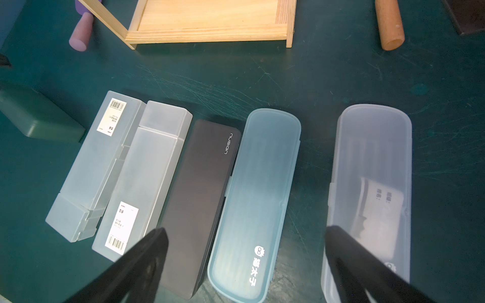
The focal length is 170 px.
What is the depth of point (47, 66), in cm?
37.8
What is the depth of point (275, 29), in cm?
25.5
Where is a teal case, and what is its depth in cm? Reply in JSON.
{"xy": [246, 243], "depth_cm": 20.3}
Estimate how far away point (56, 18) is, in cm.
41.6
